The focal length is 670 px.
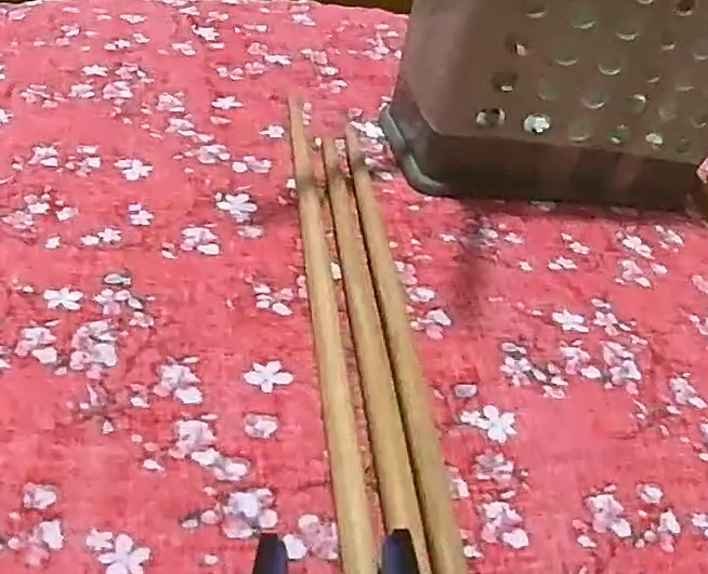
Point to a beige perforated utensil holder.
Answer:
[610,45]

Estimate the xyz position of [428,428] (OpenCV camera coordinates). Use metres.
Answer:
(0.017, 0.033, 0.153)

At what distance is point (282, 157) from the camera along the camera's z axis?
23.2 centimetres

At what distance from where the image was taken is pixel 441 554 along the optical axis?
0.427 feet

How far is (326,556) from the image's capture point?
0.130 metres

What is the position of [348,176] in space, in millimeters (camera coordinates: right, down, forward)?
(-2, -39, 230)

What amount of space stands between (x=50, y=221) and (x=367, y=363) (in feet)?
0.350

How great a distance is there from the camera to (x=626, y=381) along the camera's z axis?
183mm

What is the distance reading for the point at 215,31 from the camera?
0.301m

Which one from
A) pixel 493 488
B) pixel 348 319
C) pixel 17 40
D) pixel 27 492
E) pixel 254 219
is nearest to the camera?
pixel 27 492

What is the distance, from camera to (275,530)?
0.133m

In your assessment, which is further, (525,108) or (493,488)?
(525,108)

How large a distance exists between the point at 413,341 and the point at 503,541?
2.26 inches

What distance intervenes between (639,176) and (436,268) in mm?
109

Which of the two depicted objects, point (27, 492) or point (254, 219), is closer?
point (27, 492)

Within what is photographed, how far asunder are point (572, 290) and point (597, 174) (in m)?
0.061

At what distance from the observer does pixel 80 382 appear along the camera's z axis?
0.150m

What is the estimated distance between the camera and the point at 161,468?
5.42 inches
